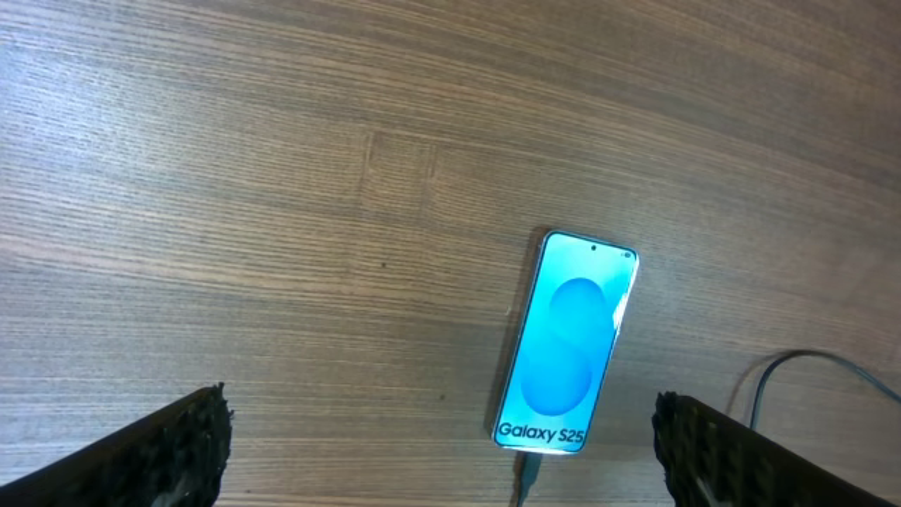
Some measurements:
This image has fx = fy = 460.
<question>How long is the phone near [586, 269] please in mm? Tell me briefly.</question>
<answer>I'd put the phone near [586, 269] at 147 millimetres.</answer>
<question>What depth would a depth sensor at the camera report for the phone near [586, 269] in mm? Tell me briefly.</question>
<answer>Roughly 294 millimetres from the viewpoint.</answer>
